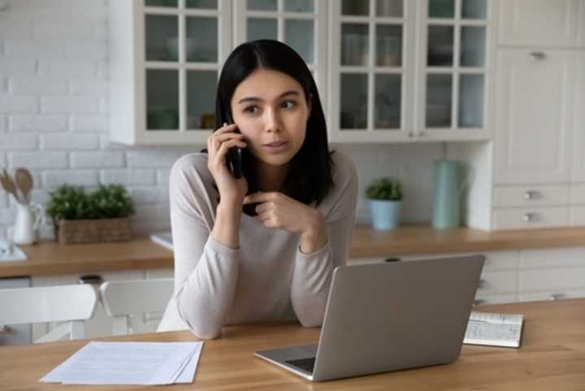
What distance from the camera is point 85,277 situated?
3.11 metres

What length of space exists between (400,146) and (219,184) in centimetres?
231

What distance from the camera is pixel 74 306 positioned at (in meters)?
2.18

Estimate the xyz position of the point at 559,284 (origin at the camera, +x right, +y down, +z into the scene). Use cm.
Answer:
(120, 40, 389)

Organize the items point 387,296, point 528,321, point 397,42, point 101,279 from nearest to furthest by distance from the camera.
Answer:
1. point 387,296
2. point 528,321
3. point 101,279
4. point 397,42

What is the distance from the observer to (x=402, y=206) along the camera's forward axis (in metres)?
4.21

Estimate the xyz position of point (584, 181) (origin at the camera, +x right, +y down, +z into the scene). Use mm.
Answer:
(1390, -66, 4109)

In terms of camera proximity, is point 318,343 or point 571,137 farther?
point 571,137

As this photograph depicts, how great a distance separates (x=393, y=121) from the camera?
3803mm

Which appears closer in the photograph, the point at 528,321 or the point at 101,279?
the point at 528,321

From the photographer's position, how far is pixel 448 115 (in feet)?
12.7

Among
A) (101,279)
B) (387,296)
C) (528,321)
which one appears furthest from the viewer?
(101,279)

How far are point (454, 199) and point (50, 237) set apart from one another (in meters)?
1.83

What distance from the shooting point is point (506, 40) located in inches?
153

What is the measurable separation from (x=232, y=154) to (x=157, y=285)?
481 mm

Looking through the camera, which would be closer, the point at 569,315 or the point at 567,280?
the point at 569,315

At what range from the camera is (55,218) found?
3488 mm

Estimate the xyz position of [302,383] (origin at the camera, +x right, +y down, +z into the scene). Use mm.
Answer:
(18, 342, 1572)

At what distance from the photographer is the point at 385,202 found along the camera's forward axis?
13.1 ft

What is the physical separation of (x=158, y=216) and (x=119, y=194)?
289 millimetres

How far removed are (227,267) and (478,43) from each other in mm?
2371

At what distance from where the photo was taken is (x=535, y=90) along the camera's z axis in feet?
13.0

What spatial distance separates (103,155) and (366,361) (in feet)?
7.57
